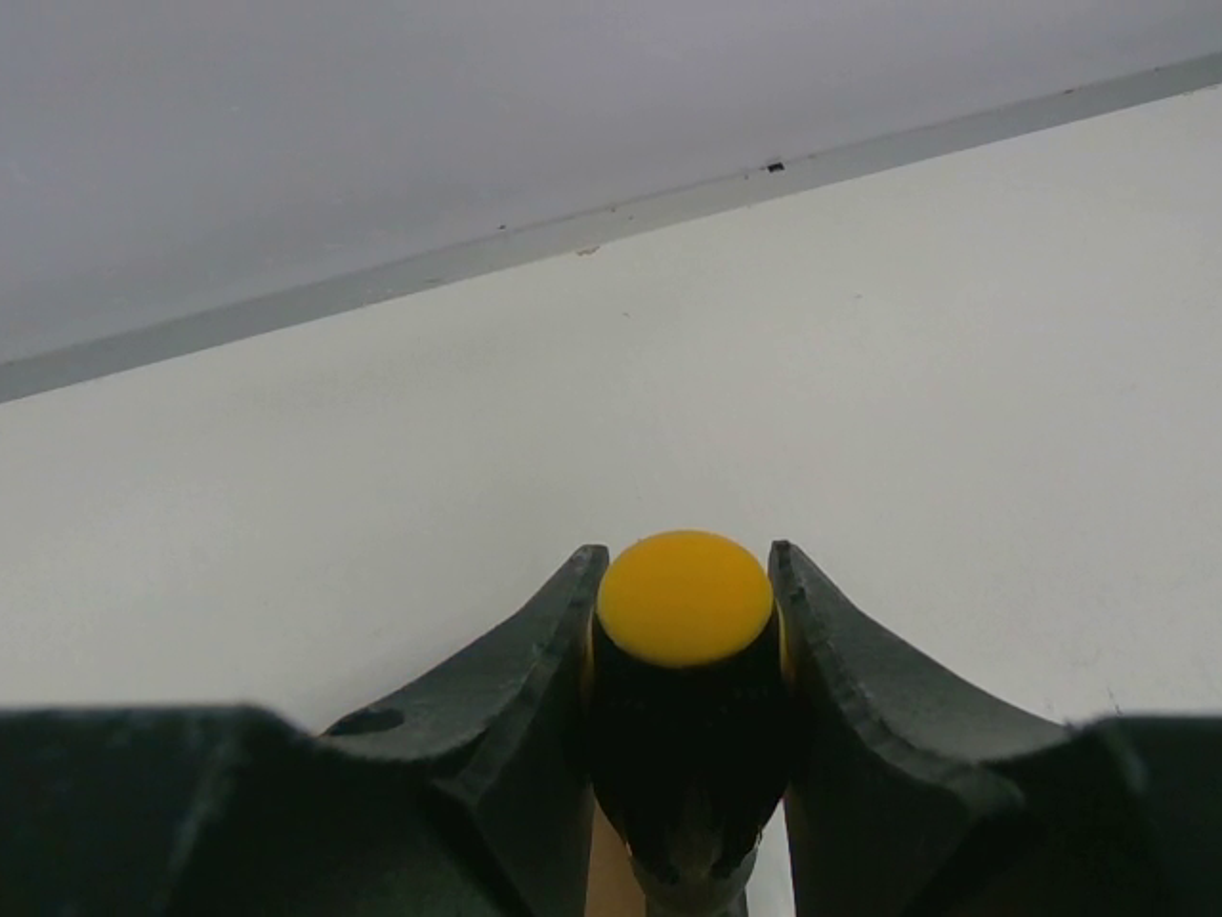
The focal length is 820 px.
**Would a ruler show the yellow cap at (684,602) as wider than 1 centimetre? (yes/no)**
Yes.

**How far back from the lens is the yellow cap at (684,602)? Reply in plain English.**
Seen from the camera, the yellow cap at (684,602) lies at a depth of 4.1 inches.

